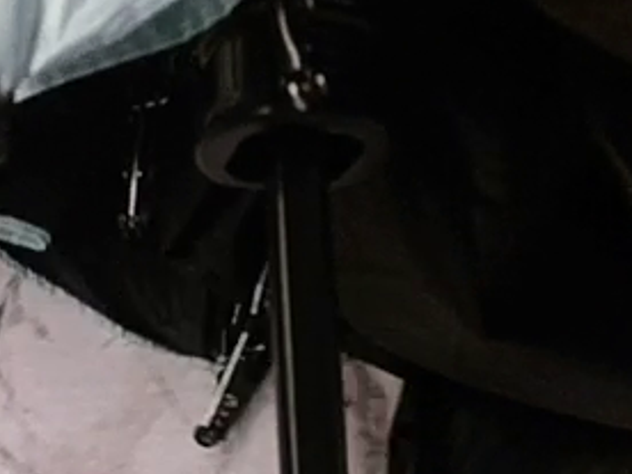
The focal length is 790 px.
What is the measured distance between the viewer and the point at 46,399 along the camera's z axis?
0.527 ft

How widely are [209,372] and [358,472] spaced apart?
0.042m

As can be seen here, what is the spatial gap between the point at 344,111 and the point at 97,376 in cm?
10.5

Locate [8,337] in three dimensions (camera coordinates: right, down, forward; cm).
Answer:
(-6.7, 2.1, 16.2)

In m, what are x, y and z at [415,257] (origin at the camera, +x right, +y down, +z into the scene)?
(0.015, 0.003, 0.119)

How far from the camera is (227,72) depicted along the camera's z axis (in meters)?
0.085

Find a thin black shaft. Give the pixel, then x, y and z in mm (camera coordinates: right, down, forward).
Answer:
[312, 472], at (0, 23, 76)

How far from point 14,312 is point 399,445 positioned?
0.092m

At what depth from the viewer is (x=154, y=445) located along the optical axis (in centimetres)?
16.5

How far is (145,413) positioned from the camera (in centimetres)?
16.7

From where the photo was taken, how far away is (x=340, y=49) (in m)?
0.086

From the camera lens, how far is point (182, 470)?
6.53 inches

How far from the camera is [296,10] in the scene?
0.086 m

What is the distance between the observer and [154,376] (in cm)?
17.0
